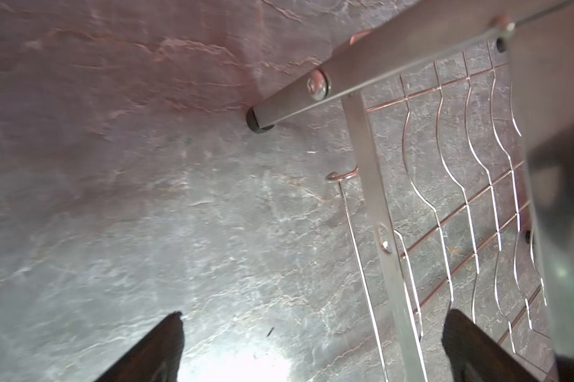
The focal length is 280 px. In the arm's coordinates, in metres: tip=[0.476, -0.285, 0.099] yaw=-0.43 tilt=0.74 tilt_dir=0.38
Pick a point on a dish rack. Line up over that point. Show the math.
Dish rack: at (549, 13)
Where the gripper would land: (242, 265)
Gap right in the image ≈ 0.011 m
Gap up in the image ≈ 0.074 m
Image right, in the arm's axes = (cos(yaw), sin(yaw)) = (cos(-0.43), sin(-0.43)) = (0.909, -0.417)
Image up, in the arm's axes = (-sin(yaw), cos(yaw)) = (0.417, 0.909)
Move = gap right · image right + gap up · image up = 0.011 · (0.909, -0.417) + 0.074 · (0.417, 0.909) = (0.041, 0.063) m
New position = tip + move = (0.476, -0.285) + (0.041, 0.063) = (0.517, -0.222) m
Distance to move = √(0.041² + 0.063²) = 0.075 m
Lined up before the move (within 0.02 m)? 0.075 ≥ 0.02, so no
